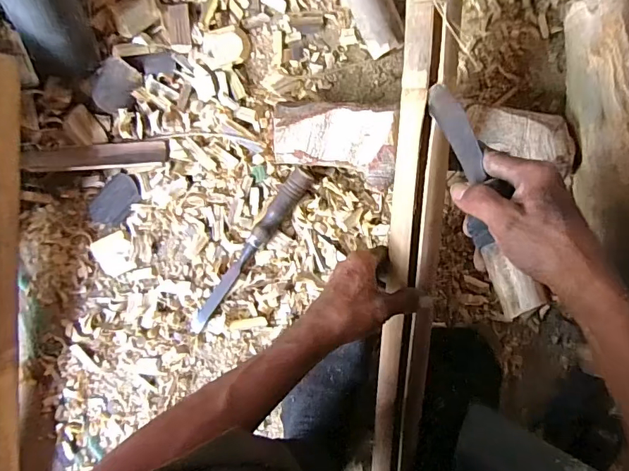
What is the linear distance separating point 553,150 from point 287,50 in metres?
0.328

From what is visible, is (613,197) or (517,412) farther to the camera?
(517,412)

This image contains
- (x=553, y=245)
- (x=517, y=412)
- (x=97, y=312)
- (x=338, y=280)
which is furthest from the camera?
(x=97, y=312)

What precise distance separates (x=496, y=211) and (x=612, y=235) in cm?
21.6

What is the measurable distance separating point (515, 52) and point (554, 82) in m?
0.058

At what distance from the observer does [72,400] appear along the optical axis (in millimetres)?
600

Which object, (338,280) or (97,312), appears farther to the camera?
(97,312)

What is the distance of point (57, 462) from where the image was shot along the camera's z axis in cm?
60.7

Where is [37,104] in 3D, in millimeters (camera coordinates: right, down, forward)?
(-336, -158, 573)

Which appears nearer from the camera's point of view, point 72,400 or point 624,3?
point 624,3

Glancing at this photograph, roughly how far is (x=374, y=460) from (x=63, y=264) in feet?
1.536

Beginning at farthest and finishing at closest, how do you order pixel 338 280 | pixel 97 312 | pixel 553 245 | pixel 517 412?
1. pixel 97 312
2. pixel 517 412
3. pixel 338 280
4. pixel 553 245

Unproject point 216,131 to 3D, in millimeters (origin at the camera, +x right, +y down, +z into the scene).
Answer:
(-119, -127, 564)

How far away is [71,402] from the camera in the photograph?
0.600 metres

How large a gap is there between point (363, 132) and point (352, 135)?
1.2 cm

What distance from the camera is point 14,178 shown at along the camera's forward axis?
52.9 cm

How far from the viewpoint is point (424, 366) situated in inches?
19.30

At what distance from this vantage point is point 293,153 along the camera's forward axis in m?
0.503

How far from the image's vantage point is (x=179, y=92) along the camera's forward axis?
1.845 feet

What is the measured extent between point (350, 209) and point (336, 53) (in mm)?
189

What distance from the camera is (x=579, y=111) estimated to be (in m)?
0.480

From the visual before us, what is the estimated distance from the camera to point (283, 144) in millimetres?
500

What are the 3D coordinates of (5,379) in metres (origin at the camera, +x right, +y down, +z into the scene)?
(-0.378, 0.179, 0.562)
